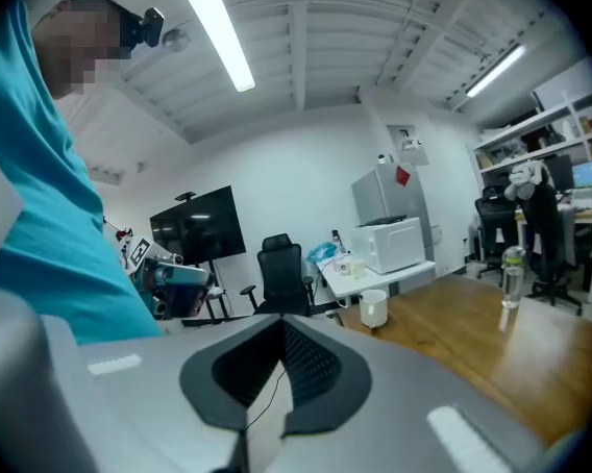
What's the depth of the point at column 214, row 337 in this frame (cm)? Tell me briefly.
The point at column 214, row 337 has a depth from the camera of 6.7 cm.
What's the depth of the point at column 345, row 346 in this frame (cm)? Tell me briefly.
The point at column 345, row 346 has a depth from the camera of 6.5 cm.
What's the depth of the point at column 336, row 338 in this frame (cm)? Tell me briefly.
The point at column 336, row 338 has a depth from the camera of 7.4 cm.
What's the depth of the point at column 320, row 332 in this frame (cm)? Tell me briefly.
The point at column 320, row 332 has a depth from the camera of 8.0 cm.
